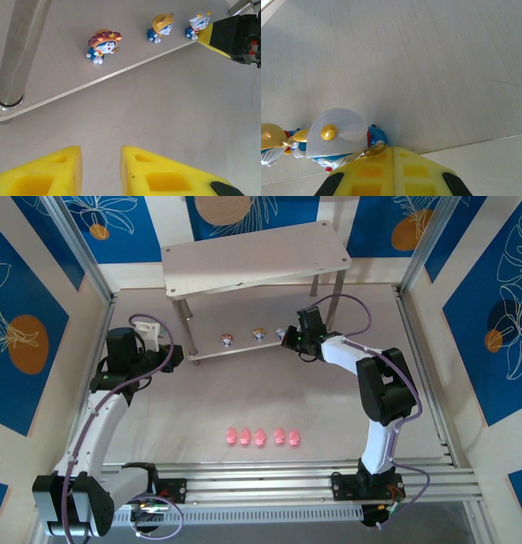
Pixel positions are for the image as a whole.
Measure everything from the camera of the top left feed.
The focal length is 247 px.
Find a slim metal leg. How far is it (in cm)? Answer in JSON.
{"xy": [31, 11], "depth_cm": 12.9}
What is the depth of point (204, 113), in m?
0.425
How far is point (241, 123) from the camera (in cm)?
45.1
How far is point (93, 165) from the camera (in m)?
0.308
